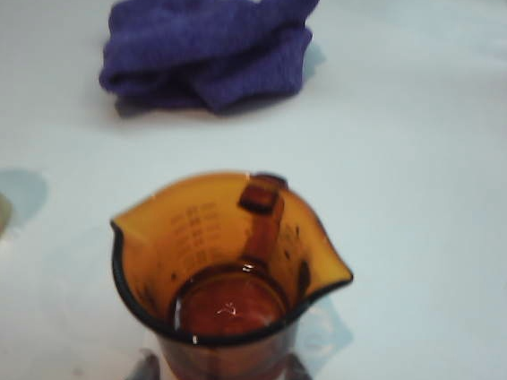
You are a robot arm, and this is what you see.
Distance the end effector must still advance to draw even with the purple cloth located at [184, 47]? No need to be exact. About 7 inches
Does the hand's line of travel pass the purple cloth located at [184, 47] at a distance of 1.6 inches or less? No
